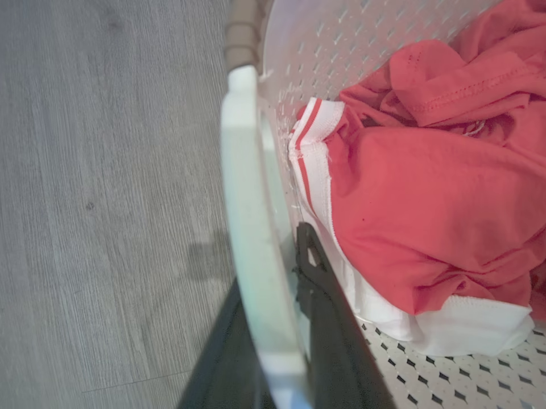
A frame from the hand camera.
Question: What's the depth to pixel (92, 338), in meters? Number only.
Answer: 0.37

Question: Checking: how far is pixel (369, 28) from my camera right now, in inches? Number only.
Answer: 5

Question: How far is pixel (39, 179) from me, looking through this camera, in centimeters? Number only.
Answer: 38

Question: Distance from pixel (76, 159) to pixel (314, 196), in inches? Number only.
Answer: 14

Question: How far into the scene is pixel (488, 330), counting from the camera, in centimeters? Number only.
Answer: 16

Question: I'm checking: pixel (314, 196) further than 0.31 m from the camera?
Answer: No

